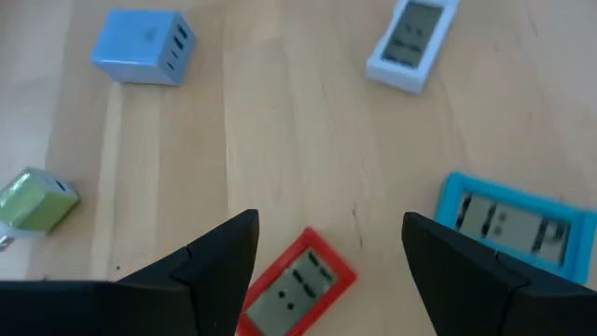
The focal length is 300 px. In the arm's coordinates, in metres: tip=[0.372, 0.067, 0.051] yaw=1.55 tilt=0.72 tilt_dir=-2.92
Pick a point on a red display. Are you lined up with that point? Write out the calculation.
Red display: pixel (298, 291)
Going straight down, the gripper lands at: (342, 242)
Gap right in the image ≈ -0.023 m
Gap up in the image ≈ -0.024 m
Image right, in the arm's axes = (cos(yaw), sin(yaw)) = (cos(1.55), sin(1.55)) = (0.021, 1.000)
Image up, in the arm's axes = (-sin(yaw), cos(yaw)) = (-1.000, 0.021)
Move = gap right * image right + gap up * image up = -0.023 * (0.021, 1.000) + (-0.024) * (-1.000, 0.021) = (0.024, -0.024) m
Target = tip + move = (0.372, 0.067) + (0.024, -0.024) = (0.396, 0.043) m
Distance to move = sqrt(0.024^2 + (-0.024)^2) = 0.034 m
Lined up (within 0.02 m)? 0.034 >= 0.02, so no
